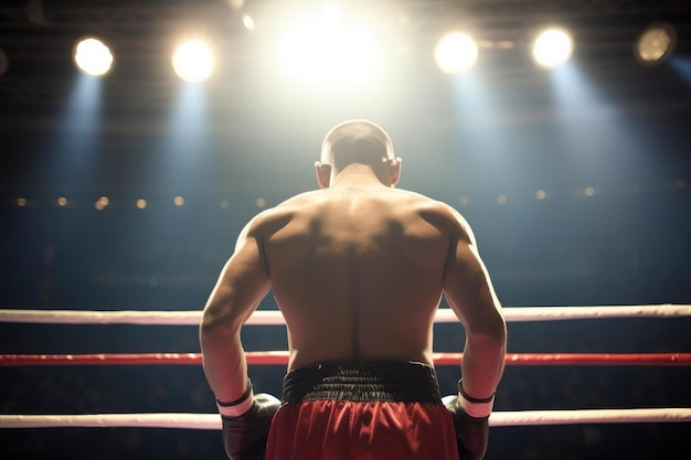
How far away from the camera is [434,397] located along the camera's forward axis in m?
1.12

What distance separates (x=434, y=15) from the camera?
3.29 metres

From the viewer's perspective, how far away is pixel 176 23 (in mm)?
3334

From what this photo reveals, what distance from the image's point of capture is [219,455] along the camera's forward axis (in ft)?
16.4

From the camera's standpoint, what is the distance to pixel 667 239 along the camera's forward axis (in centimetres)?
605

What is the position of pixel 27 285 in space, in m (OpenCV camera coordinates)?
(-3.48, 0.60, 5.92)

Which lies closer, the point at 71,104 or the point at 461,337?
the point at 71,104

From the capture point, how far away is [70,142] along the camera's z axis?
4.86 m

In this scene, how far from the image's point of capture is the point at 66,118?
4.62 m

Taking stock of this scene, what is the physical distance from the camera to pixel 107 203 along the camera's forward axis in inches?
241

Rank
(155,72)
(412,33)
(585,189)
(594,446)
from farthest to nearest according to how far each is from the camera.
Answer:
(585,189), (594,446), (155,72), (412,33)

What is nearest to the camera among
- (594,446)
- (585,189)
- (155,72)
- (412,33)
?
(412,33)

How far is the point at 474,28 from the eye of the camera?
3.50m

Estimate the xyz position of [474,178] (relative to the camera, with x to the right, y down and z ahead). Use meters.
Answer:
(1.24, -0.50, 5.22)

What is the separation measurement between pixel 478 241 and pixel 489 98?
7.12ft

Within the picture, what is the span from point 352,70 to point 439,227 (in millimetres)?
2687

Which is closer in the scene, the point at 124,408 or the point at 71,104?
the point at 71,104

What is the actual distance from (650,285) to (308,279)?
6.02 metres

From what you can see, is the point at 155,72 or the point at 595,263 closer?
the point at 155,72

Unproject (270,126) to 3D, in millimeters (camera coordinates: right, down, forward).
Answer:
(-641, -893, 4668)

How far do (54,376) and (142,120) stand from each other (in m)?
2.62

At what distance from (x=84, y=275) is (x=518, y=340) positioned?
4878 mm

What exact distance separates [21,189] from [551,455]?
5.46 meters
